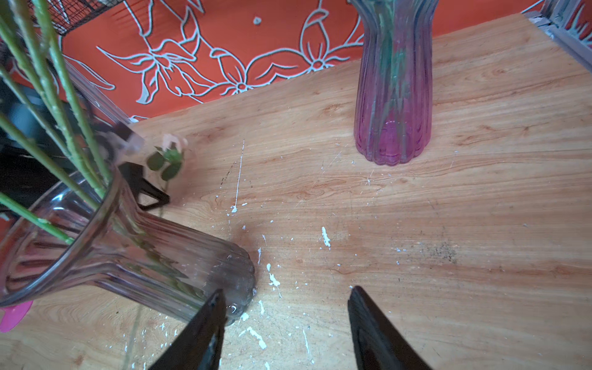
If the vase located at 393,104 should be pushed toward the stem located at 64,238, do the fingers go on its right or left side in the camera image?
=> right
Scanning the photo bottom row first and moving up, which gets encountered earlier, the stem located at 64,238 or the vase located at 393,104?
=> the stem
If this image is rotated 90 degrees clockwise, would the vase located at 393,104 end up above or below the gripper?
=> below
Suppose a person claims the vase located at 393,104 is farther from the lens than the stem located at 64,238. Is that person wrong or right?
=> right
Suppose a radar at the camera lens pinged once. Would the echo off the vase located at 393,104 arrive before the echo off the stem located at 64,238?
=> no
